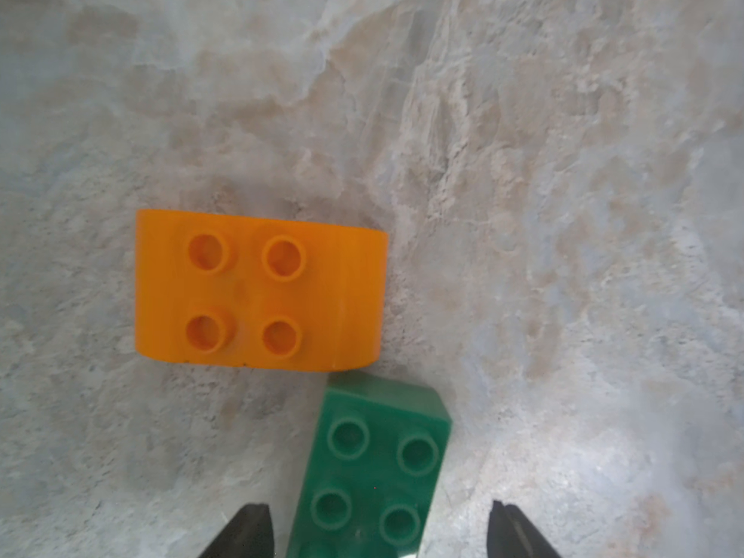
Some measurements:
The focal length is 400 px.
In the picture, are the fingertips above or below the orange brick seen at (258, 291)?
below
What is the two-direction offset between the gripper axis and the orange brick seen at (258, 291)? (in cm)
2.7 cm to the left, then 4.8 cm up
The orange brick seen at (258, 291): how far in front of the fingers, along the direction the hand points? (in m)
approx. 0.016 m
